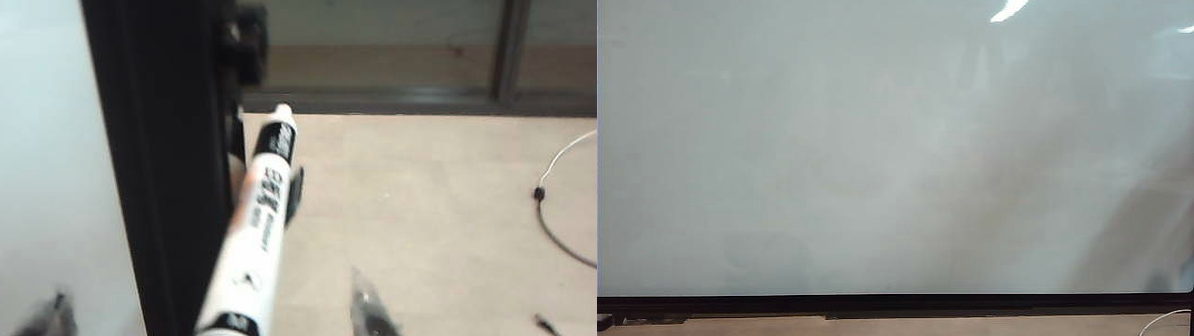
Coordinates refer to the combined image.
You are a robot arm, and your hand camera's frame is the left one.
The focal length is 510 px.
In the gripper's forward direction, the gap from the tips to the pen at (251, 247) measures 1.0 in.
